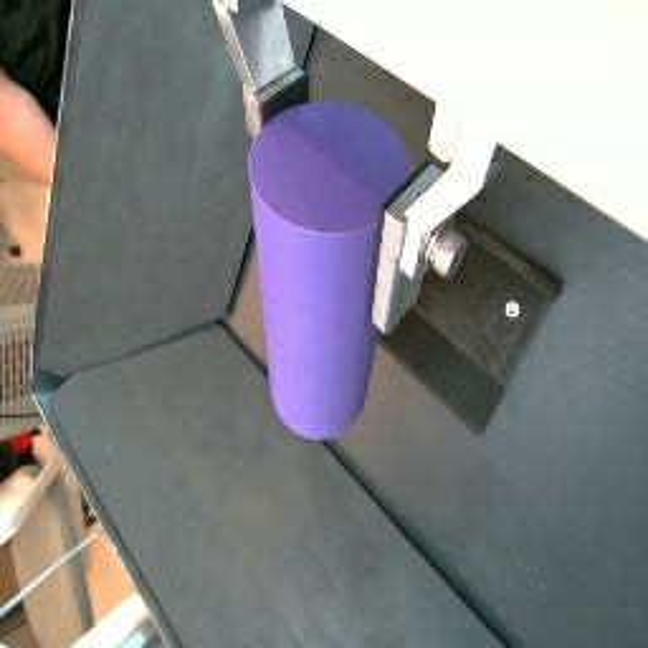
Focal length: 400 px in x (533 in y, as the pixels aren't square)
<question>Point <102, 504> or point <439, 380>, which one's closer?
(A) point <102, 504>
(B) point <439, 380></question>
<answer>B</answer>
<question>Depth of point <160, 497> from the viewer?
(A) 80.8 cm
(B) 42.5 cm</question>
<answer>B</answer>
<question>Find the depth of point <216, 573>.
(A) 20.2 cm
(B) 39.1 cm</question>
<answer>B</answer>
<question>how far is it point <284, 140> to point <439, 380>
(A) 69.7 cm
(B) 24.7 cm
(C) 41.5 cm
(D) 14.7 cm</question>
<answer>B</answer>
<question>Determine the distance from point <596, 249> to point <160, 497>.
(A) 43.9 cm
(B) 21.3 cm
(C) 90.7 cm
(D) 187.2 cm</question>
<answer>A</answer>
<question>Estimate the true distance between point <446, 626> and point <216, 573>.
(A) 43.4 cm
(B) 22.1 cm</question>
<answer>B</answer>
